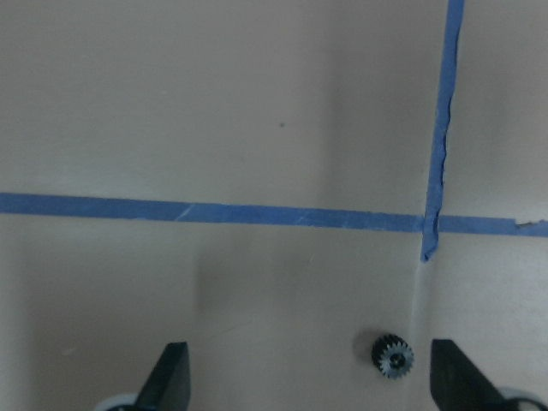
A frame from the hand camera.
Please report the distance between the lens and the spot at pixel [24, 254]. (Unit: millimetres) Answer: Approximately 196 millimeters.
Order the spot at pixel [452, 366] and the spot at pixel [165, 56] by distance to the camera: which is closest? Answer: The spot at pixel [452, 366] is closer.
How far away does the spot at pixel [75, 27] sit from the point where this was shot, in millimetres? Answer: It's 191 millimeters away.
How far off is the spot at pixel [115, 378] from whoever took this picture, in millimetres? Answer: Close to 208 millimeters.
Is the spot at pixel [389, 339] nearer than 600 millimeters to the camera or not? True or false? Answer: true
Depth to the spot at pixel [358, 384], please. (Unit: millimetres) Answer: About 232 millimeters from the camera.
